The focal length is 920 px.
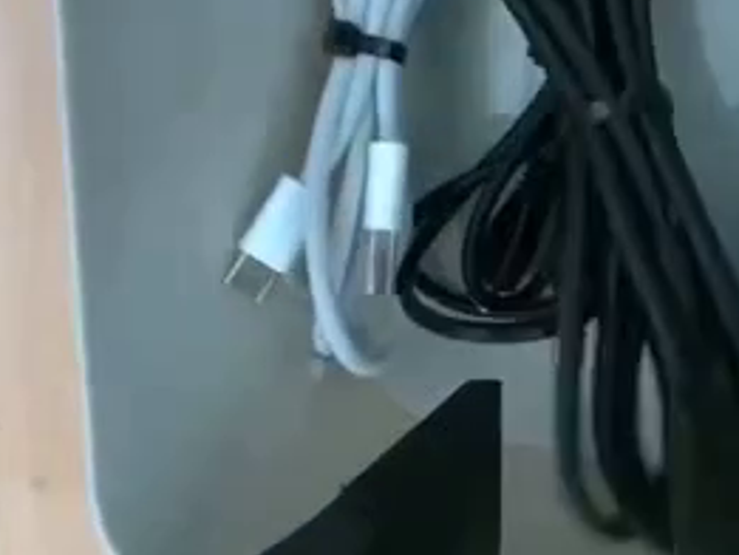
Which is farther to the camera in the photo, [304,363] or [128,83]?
[304,363]

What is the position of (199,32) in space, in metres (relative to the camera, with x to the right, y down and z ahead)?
(-0.028, -0.042, 0.162)

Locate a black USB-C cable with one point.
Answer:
[613,148]

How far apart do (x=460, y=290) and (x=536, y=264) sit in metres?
0.019

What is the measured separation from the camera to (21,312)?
11.13 inches

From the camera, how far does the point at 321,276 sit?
6.60 inches

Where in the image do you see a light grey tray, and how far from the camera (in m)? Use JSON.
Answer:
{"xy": [179, 176], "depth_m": 0.163}

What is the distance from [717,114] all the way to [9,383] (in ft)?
0.728

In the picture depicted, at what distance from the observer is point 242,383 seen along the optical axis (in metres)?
0.182

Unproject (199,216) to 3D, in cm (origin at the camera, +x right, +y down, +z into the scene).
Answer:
(-2.9, -1.1, 16.8)

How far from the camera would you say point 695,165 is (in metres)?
0.171

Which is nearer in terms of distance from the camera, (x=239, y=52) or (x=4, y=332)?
(x=239, y=52)

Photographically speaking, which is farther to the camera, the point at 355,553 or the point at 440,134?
the point at 440,134

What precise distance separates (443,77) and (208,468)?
0.088m

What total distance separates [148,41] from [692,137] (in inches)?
3.92

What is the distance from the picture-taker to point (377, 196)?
0.555ft

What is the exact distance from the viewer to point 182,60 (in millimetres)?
160

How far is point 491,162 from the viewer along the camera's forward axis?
177mm

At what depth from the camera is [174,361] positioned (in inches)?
6.60
